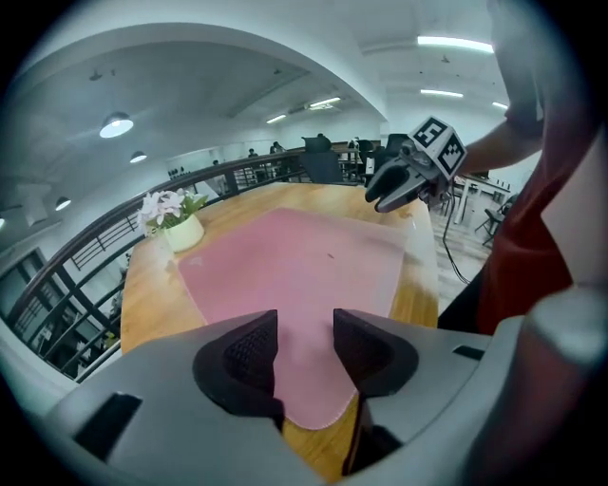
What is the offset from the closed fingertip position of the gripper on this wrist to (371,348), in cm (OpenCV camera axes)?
(2.5, 0.0, -5.3)

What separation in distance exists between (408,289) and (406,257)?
7.6 centimetres

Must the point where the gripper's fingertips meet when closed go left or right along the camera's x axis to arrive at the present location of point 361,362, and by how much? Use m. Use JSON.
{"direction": "right", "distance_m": 0.024}

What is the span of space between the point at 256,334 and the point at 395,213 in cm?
47.1

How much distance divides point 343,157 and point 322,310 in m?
3.49

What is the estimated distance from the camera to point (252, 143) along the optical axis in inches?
200.99

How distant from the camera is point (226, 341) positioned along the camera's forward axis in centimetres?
5.3

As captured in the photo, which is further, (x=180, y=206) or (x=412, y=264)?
(x=180, y=206)

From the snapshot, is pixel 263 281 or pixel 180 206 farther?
pixel 180 206

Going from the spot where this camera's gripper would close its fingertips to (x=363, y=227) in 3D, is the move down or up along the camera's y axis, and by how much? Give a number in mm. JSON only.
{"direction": "up", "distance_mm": 87}

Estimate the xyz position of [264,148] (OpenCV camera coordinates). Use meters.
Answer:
(-1.638, -3.864, 5.293)

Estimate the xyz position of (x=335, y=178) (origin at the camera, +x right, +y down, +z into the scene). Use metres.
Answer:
(0.332, -0.641, 1.399)

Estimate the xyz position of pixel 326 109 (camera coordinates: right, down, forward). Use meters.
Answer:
(0.905, -5.269, 4.526)

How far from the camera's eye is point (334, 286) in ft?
0.68

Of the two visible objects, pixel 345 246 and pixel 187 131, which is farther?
pixel 187 131

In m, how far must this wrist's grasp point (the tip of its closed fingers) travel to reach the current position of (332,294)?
0.09

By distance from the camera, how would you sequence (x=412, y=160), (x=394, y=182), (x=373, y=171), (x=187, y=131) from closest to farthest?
(x=412, y=160) → (x=394, y=182) → (x=373, y=171) → (x=187, y=131)

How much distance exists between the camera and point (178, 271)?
269mm

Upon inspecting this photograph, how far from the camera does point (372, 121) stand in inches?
160.85

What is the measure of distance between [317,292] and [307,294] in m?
0.01

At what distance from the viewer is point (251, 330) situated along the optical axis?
6.6cm

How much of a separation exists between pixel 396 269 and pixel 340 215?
0.781 ft

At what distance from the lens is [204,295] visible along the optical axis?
0.21 m

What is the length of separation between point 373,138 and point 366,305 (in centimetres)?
626.6

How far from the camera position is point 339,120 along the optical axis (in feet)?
15.11

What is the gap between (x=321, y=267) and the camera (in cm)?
24.5

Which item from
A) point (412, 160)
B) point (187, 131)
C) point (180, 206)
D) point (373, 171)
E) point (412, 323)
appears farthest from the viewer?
point (187, 131)
